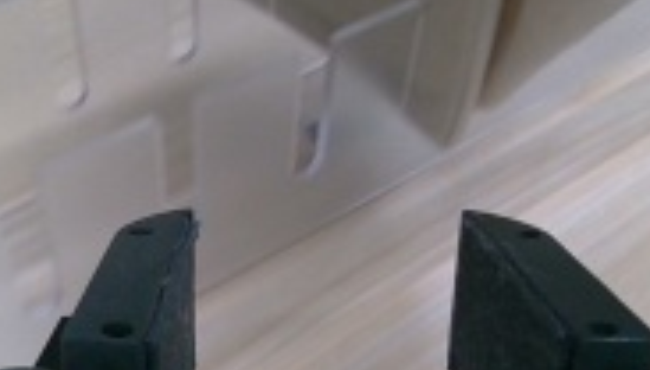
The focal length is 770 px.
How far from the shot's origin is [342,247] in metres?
0.234

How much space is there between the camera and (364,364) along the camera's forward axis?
0.206m

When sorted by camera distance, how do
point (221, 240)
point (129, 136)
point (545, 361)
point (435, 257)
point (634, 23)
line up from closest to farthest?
point (545, 361) < point (129, 136) < point (221, 240) < point (435, 257) < point (634, 23)

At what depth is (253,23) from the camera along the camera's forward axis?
0.844ft

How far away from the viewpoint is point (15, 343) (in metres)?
0.179

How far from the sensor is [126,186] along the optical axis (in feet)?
0.565

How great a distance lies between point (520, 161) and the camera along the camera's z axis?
0.864 feet

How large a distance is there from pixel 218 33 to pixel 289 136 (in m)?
0.067

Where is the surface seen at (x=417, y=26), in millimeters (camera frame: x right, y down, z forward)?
(23, -40, 205)

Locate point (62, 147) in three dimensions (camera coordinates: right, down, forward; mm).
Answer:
(-82, -11, 237)

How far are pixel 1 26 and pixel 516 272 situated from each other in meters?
0.162

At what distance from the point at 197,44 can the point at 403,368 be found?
11.9 centimetres

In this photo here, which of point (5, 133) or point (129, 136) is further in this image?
point (5, 133)

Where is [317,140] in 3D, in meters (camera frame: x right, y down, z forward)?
(-0.002, -0.011, 0.208)

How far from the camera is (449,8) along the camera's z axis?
198 millimetres

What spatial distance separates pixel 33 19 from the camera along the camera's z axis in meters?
0.208

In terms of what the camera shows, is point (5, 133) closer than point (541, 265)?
No

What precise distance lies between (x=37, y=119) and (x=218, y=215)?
68 millimetres

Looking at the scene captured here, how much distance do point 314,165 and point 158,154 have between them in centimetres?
5.4

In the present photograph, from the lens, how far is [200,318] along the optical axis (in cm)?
21.4

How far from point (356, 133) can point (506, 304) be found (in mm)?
127

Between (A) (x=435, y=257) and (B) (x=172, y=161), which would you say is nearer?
(B) (x=172, y=161)

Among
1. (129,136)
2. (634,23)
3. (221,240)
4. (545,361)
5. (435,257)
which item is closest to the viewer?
(545,361)
